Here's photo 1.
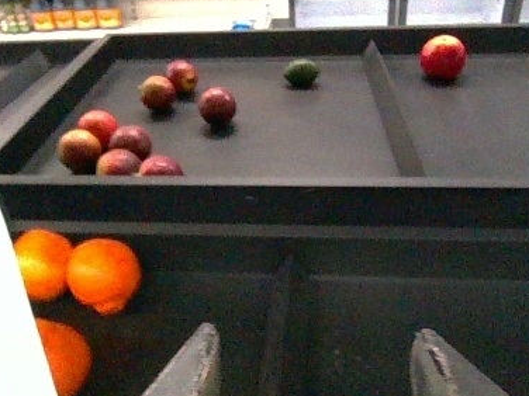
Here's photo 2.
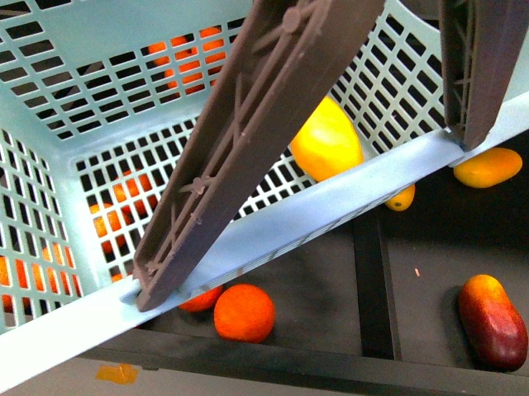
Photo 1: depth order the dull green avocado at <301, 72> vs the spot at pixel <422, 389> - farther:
The dull green avocado at <301, 72>
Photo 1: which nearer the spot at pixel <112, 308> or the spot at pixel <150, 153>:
The spot at pixel <112, 308>
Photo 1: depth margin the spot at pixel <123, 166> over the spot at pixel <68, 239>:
5.8 inches
